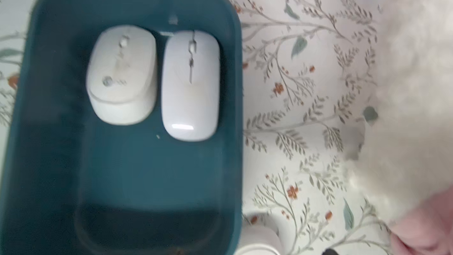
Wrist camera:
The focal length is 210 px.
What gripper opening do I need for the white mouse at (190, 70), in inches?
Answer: About 2.3 in, judging by the image.
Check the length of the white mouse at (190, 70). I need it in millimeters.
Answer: It's about 111 mm long.
